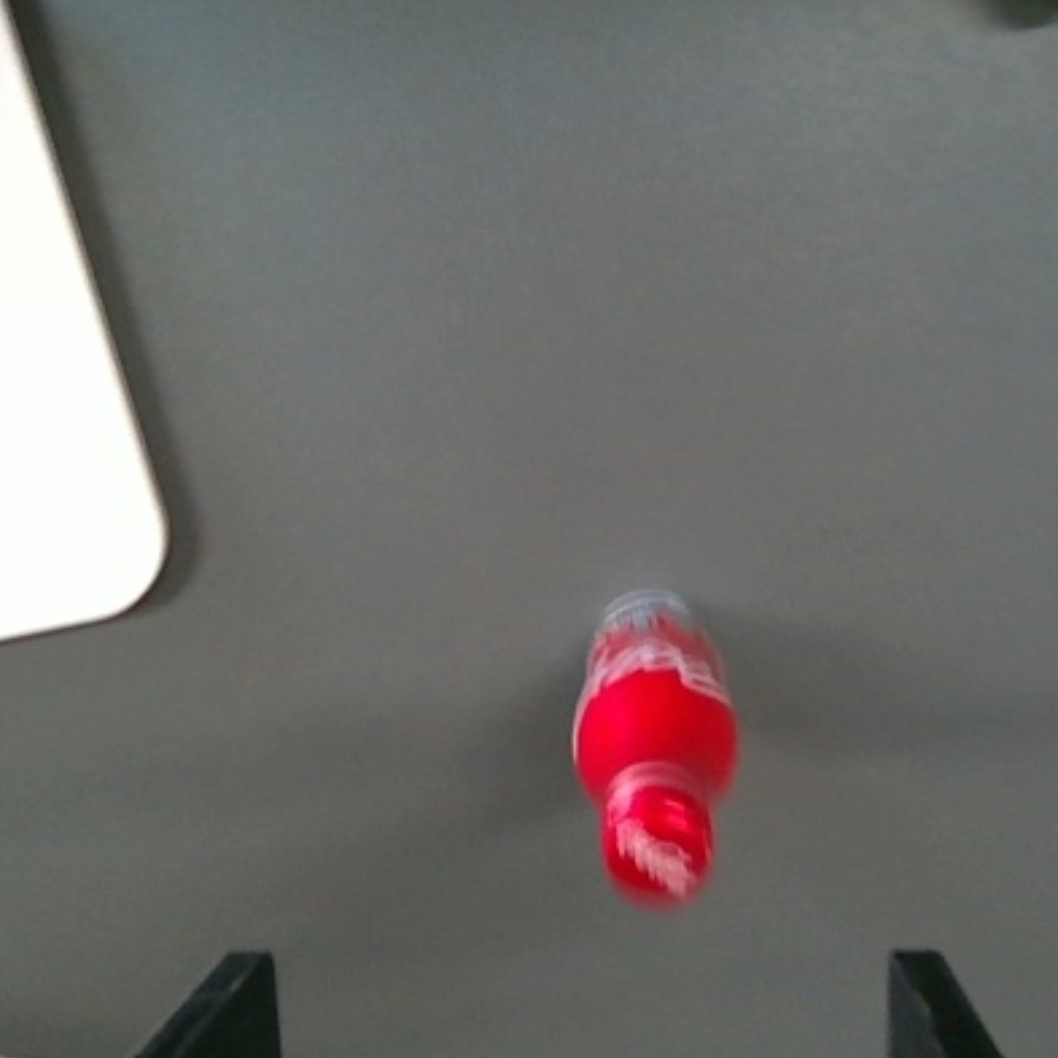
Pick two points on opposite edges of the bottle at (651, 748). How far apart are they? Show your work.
Physical size: about 4.7 cm
Edges: (574, 748), (736, 748)
Size in pixels = 736 - 574 = 162 px
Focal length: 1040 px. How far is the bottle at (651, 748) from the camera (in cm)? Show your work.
Depth = focal length * physical size / size in pixels = 1040 * 4.7 / 162 = 30.2 cm
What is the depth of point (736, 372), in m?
0.394
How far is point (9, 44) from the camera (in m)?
0.364
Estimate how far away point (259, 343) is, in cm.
38.9
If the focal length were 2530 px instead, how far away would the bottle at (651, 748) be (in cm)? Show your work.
Depth = focal length * physical size / size in pixels = 2530 * 4.7 / 162 = 73.4 cm
